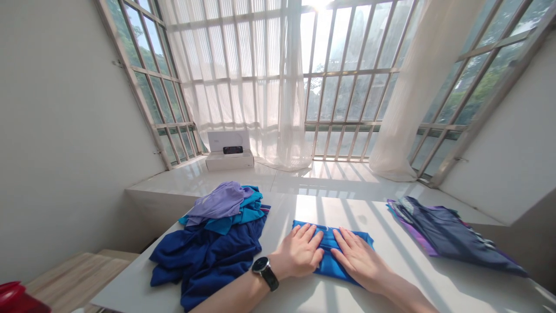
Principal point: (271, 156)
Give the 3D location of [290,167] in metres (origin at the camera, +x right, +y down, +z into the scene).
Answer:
(0.154, 0.119, 1.077)

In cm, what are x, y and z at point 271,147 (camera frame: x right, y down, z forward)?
(0.4, -8.9, 113.0)

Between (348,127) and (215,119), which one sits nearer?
(348,127)

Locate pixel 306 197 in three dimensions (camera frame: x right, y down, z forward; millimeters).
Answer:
(165, 250, 619)

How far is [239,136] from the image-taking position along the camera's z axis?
1156 mm

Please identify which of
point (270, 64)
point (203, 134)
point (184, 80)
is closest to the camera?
point (270, 64)

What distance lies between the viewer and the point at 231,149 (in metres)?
1.18

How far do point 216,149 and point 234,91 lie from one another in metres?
0.63

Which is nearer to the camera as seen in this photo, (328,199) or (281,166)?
(328,199)

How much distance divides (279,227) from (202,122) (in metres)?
1.23

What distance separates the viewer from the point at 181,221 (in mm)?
461

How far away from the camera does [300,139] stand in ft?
3.52

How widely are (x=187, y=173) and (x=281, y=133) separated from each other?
99.7cm

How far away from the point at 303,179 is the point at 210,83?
4.487ft

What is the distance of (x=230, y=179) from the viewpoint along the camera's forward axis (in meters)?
1.64

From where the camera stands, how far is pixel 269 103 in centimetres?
101.7

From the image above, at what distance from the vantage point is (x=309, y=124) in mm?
1099

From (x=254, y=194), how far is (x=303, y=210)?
0.20 m

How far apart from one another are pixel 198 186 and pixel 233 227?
1.35m

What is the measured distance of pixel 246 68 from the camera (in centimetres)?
93.9

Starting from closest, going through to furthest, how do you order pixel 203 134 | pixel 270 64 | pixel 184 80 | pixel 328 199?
pixel 328 199, pixel 270 64, pixel 184 80, pixel 203 134

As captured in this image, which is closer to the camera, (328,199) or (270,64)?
(328,199)

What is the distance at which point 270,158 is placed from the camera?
3.837 ft
